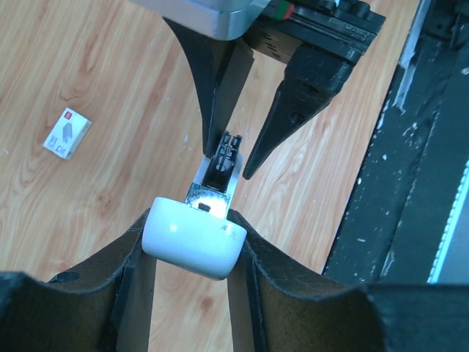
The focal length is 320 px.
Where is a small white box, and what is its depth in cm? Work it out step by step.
Position in the image: (72, 126)
Edge pixels: (55, 153), (79, 114)
Apparent size = √((79 − 55)² + (153 − 114)²) = 46 px
Actual size ≈ 5.4 cm
Distance = focal length × actual size ÷ apparent size = 320 × 5.4 ÷ 46 = 37.6 cm
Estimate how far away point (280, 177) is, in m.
0.386
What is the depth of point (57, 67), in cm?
39.1
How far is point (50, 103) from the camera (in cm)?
38.8
